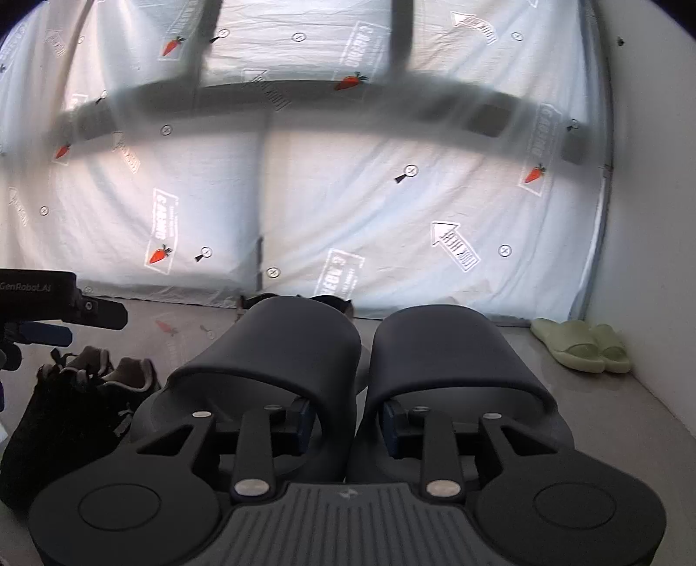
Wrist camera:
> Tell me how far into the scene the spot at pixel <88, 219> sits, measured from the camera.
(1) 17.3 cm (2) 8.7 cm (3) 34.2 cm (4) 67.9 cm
(4) 67.9 cm
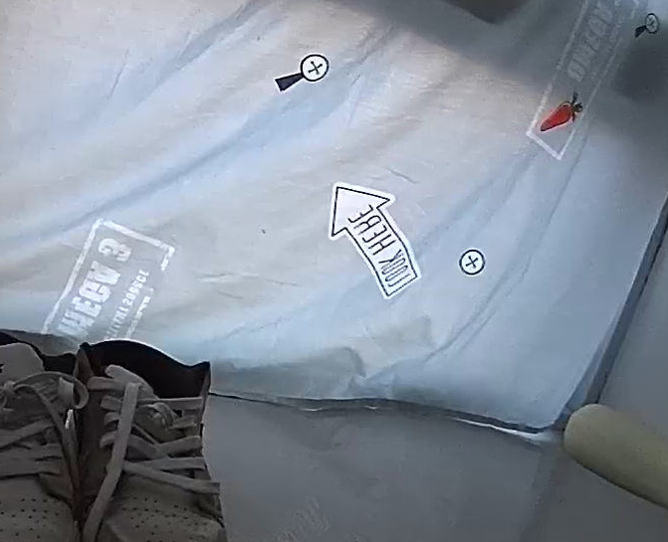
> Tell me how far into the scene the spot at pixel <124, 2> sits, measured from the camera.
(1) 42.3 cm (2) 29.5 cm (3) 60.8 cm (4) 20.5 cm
(3) 60.8 cm
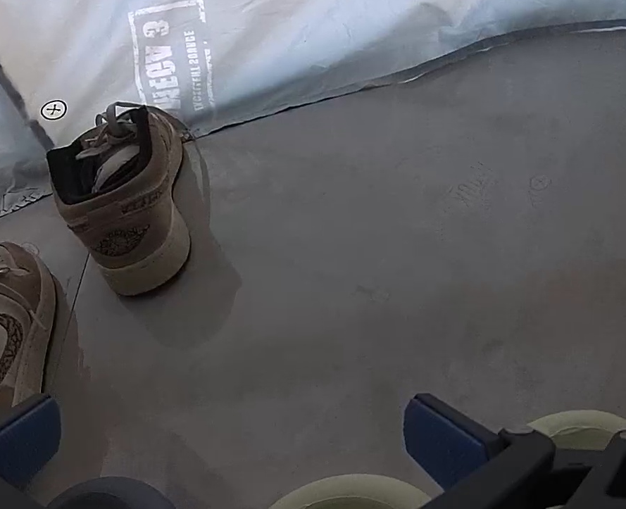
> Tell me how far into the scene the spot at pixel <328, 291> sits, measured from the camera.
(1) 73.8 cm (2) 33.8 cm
(2) 33.8 cm
